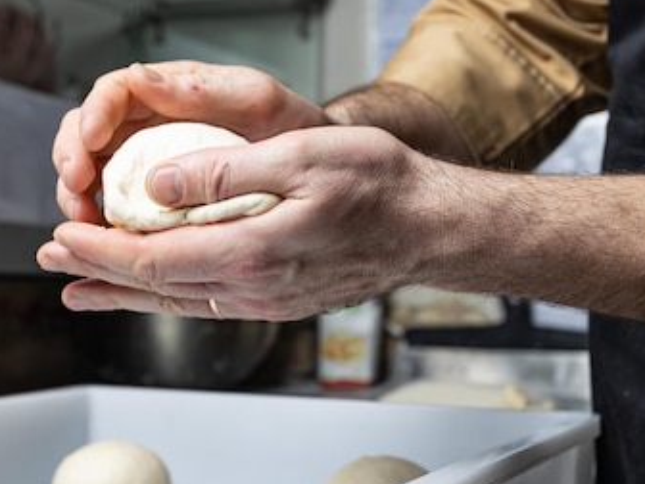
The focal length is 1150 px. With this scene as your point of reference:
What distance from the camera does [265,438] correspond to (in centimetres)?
116

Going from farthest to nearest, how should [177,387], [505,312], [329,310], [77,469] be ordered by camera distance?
[505,312] > [177,387] > [77,469] > [329,310]

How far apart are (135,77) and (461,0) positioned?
569 millimetres

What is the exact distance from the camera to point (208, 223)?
654mm

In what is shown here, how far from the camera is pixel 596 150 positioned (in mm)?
2277

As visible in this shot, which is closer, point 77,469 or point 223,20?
point 77,469

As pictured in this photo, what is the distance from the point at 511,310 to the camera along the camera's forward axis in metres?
2.10

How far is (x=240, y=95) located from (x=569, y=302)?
28 centimetres

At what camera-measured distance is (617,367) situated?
3.62 ft

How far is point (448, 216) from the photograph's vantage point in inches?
26.9

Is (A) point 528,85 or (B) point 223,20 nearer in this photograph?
(A) point 528,85

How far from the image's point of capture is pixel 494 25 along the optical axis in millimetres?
1241

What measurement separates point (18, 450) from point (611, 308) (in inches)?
24.3

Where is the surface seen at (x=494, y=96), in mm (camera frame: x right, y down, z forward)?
(181, -153, 1209)

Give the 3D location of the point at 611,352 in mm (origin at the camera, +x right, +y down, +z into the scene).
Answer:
(281, 107, 1111)

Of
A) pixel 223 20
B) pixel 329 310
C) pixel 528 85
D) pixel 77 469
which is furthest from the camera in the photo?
pixel 223 20

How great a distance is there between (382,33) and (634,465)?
5.80ft

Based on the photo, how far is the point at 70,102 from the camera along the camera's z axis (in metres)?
1.59

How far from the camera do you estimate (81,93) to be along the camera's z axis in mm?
2192

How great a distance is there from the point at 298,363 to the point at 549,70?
1.34 metres

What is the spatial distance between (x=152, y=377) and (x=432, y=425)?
0.79m

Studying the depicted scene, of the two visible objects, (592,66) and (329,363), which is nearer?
(592,66)

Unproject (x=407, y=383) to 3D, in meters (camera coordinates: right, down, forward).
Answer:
(0.16, 0.26, 2.10)
